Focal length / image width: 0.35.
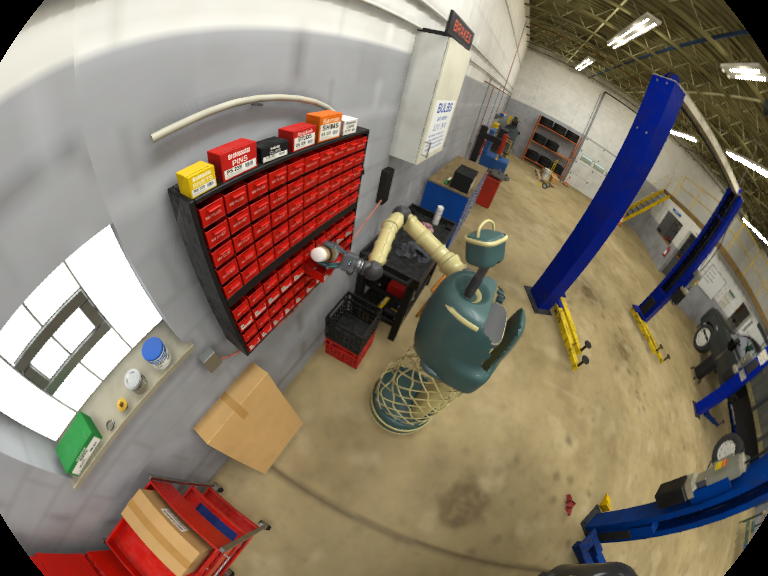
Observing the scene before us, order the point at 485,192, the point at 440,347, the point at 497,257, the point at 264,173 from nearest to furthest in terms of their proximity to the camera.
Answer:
the point at 264,173, the point at 497,257, the point at 440,347, the point at 485,192

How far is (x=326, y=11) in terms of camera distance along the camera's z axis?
0.572 meters

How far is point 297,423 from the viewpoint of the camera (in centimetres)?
180.4

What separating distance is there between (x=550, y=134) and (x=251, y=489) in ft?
42.978

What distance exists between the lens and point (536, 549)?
1292mm

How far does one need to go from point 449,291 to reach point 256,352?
111.3cm

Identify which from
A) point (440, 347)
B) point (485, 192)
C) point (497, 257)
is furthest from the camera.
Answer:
point (485, 192)

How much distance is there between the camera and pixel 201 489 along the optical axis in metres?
1.277

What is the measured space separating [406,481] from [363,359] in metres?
1.164

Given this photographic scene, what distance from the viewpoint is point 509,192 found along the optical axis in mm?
6103

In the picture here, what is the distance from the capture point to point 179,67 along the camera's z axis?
35.1cm

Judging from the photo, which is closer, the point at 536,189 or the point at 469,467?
the point at 469,467

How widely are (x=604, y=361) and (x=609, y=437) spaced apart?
1.201m

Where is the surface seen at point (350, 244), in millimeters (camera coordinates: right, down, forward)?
(-196, -255, 1550)

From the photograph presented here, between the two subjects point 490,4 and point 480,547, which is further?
point 490,4

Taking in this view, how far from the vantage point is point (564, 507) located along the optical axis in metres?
1.569

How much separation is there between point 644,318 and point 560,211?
3.930 m

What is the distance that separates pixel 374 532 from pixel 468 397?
4.874 ft

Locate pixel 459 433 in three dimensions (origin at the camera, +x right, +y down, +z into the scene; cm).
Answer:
(66.8, 128.7, 207.2)

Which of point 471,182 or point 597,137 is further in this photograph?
point 597,137

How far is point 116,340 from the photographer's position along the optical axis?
66.2cm

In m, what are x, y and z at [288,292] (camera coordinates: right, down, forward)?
(-0.429, 0.020, 1.154)

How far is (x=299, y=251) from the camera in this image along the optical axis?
1115 millimetres
